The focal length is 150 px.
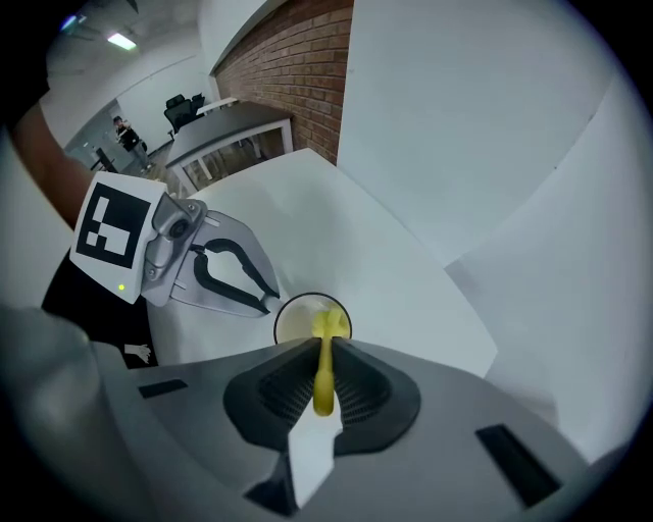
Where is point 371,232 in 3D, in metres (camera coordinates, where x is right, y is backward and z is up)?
(0.096, -0.318, 0.060)

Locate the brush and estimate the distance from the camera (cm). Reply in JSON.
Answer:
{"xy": [324, 370], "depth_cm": 9.6}

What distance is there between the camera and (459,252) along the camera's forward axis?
236 millimetres

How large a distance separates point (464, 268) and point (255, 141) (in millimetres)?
2354

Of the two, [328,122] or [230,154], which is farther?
[230,154]

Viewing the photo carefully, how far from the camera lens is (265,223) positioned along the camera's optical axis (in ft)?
1.054

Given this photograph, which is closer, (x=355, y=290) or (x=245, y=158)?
(x=355, y=290)

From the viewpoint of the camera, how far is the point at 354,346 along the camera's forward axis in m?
0.091

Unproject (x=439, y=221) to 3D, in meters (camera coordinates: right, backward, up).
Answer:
(0.211, -0.249, 0.074)

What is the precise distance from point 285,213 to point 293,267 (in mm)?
136

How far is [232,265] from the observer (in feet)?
0.900

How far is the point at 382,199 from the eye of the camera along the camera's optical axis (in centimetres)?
35.0

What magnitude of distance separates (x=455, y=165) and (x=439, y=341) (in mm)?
294

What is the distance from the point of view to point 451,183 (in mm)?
194

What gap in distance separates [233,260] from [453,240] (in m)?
0.424

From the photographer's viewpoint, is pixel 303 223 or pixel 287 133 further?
pixel 287 133

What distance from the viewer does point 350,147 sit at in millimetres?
344

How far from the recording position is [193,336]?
211mm
